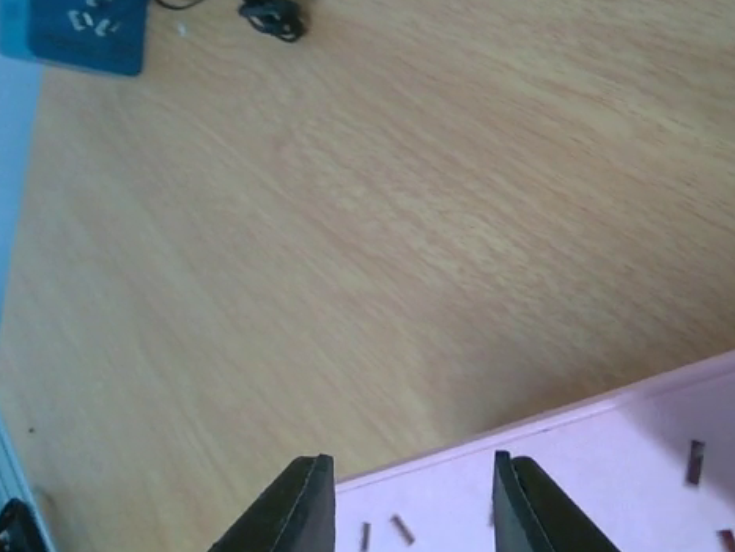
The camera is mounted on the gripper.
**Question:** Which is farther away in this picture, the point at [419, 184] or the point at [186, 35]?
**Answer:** point at [186, 35]

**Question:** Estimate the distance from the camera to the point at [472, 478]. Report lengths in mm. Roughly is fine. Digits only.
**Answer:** 128

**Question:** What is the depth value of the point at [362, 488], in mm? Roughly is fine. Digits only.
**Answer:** 152

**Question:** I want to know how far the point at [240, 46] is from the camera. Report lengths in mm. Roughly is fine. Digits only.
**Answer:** 289

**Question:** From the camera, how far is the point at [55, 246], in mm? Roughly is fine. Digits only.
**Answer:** 470

